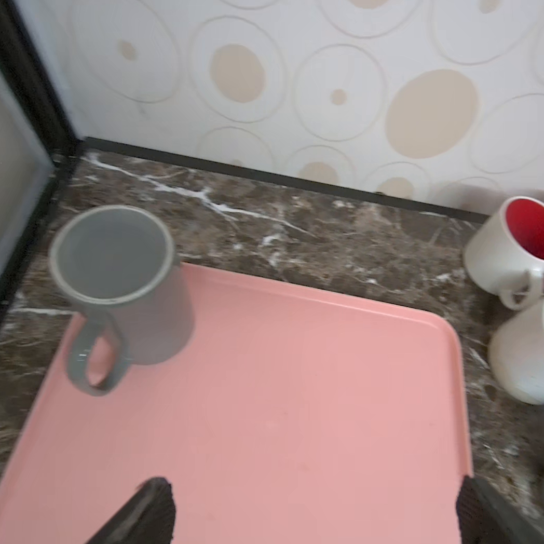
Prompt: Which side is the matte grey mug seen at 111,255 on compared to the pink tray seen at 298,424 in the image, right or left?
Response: left

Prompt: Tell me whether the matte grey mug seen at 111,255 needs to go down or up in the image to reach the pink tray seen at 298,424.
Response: down

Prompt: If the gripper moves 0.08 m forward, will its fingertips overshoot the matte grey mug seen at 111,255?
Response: no

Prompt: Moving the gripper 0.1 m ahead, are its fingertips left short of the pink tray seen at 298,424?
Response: yes

